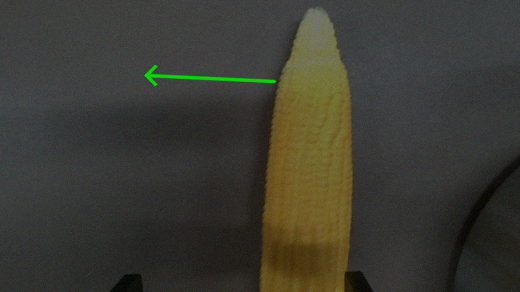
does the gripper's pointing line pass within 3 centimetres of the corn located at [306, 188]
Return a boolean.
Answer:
False
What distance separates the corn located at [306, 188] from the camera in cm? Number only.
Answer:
17.1
